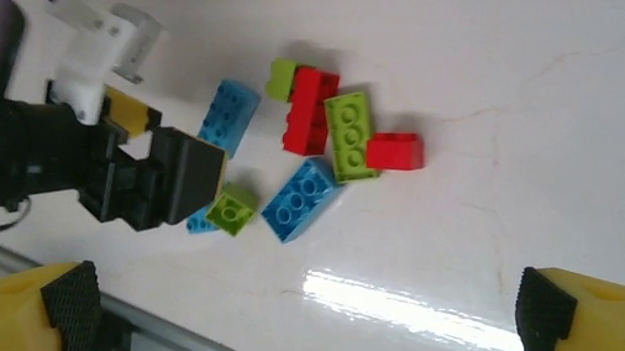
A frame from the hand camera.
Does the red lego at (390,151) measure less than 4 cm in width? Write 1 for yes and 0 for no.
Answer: 1
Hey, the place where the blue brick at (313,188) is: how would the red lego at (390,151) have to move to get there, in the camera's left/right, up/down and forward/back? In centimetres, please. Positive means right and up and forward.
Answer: -5.0, -3.2, 5.0
